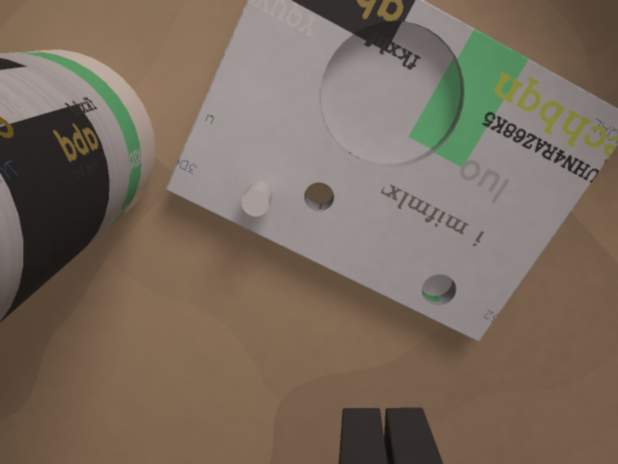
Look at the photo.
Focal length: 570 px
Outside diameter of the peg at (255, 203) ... 9 mm
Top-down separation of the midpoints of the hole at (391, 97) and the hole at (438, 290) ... 68 mm
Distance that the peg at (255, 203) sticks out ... 11 mm
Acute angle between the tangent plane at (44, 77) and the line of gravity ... 0 degrees
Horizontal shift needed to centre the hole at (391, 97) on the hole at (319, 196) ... 39 mm
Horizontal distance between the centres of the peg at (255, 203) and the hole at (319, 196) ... 20 mm
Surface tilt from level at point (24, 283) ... 90 degrees
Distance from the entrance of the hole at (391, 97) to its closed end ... 6 mm
